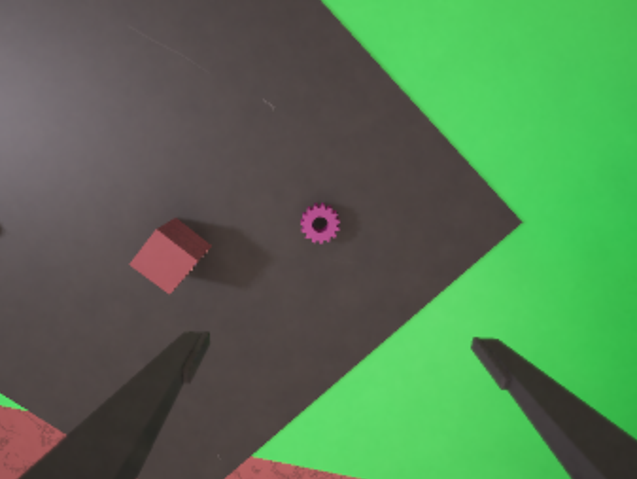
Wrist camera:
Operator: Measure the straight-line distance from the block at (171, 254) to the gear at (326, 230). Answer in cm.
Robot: 9.8
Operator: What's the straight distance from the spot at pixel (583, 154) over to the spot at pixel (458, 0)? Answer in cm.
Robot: 12.3
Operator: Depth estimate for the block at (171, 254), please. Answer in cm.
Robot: 21.6
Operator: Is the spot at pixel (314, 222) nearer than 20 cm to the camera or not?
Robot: no
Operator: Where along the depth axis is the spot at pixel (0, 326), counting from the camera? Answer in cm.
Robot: 26.6
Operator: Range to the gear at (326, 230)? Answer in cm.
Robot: 23.3
